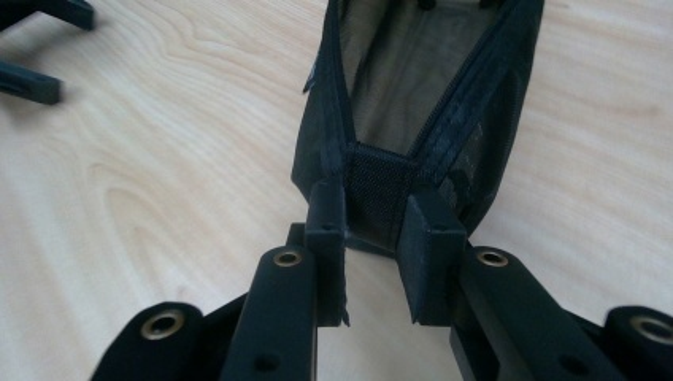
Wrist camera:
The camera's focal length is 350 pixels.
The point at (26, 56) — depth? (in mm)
about 310 mm

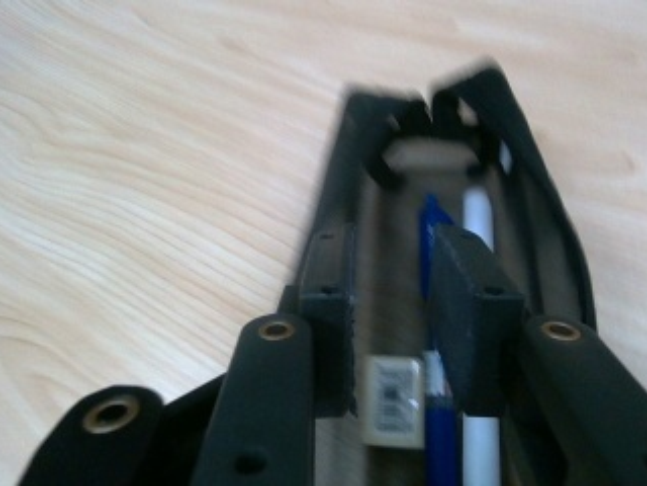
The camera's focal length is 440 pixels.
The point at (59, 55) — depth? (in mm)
about 345 mm

